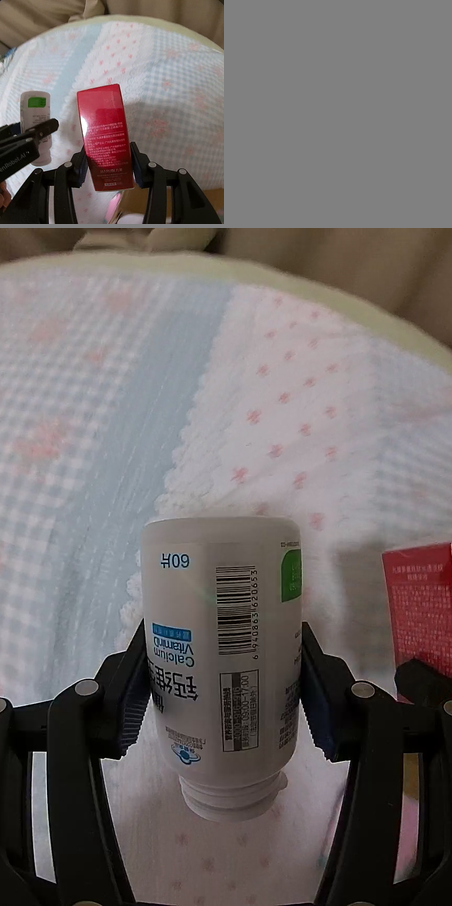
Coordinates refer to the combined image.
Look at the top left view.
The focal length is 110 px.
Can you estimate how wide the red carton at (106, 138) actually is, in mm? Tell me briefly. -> For the red carton at (106, 138), the width is 38 mm.
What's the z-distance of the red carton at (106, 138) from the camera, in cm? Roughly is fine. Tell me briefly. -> From the viewpoint of this photo, the red carton at (106, 138) is 9 cm away.
